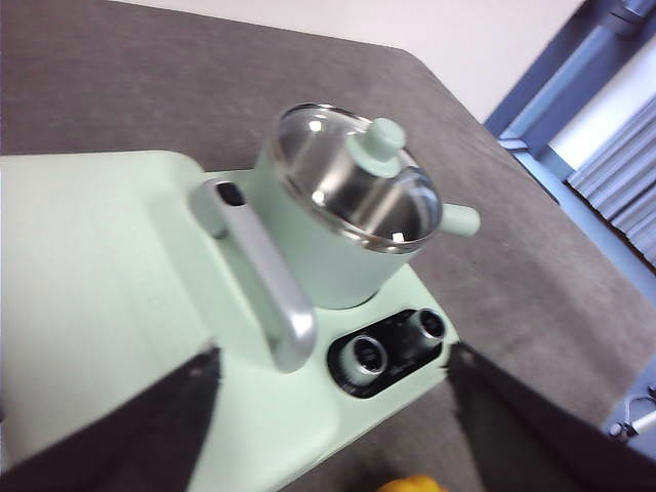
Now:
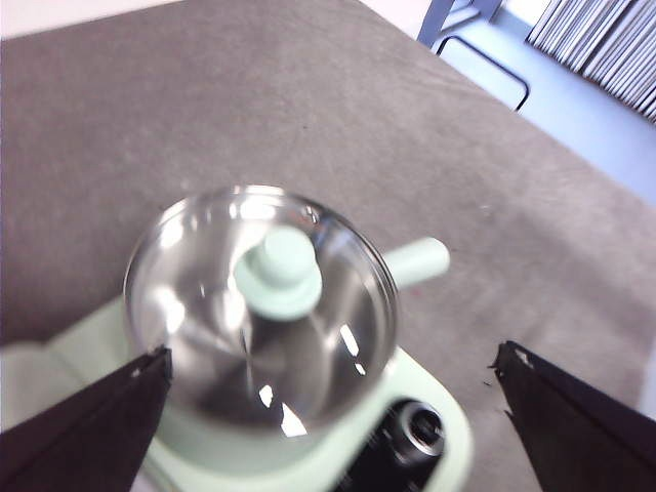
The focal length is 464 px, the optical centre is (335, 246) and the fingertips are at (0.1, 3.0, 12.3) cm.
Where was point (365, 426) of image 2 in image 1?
[385, 311]
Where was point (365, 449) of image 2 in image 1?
[382, 323]
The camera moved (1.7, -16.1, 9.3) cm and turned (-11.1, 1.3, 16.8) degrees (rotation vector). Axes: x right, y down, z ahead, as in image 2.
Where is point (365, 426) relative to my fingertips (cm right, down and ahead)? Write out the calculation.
In image 1: (385, 311)
Lens distortion: small
With the camera's turn undone = (385, 311) rotated by (11.1, -1.3, -16.8) degrees = (378, 206)
Shift in y = 206 - 426 = -220 px
Pixels from centre = 206 - 246 = -40 px
Depth = (focal length * move down - pixels from centre * move ahead) / shift = (464 * (-16.1) - (-40) * 9.3) / (-220) = (-7470.4 - (-372)) / (-220) = -7098.4 / (-220) = 32.3 cm
Right of the camera = (x - centre x) * depth / focal length = (365 - 335) * 32.3 / 464 = 2.1 cm
Down from the camera = (y - centre y) * depth / focal length = (426 - 246) * 32.3 / 464 = 12.5 cm
From the fingertips = (right, down, depth) - fingertips = (2.1, 12.5, 32.3) - (0.1, 3.0, 12.3) = (2.0, 9.5, 20.0) cm
If I closed now, would that point be between the fingertips? no
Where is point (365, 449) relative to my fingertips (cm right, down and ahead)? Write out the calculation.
In image 1: (382, 323)
Lens distortion: small
With the camera's turn undone = (382, 323) rotated by (11.1, -1.3, -16.8) degrees = (378, 219)
Shift in y = 219 - 449 = -230 px
Pixels from centre = 219 - 246 = -27 px
Depth = (focal length * move down - pixels from centre * move ahead) / shift = (464 * (-16.1) - (-27) * 9.3) / (-230) = (-7470.4 - (-251.1)) / (-230) = -7219.3 / (-230) = 31.4 cm
Right of the camera = (x - centre x) * depth / focal length = (365 - 335) * 31.4 / 464 = 2.0 cm
Down from the camera = (y - centre y) * depth / focal length = (449 - 246) * 31.4 / 464 = 13.7 cm
From the fingertips = (right, down, depth) - fingertips = (2.0, 13.7, 31.4) - (0.1, 3.0, 12.3) = (1.9, 10.7, 19.1) cm
If I closed now, would that point be between the fingertips? no
